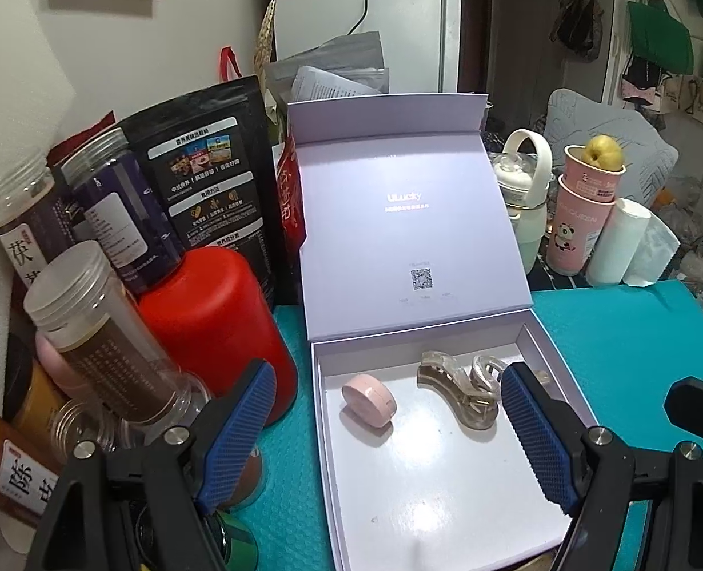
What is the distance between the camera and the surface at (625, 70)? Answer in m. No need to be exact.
1.14m

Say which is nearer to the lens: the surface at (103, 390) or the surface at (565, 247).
the surface at (103, 390)

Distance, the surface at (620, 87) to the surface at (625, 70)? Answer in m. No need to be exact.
0.11m

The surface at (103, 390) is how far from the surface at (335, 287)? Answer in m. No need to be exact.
0.22m

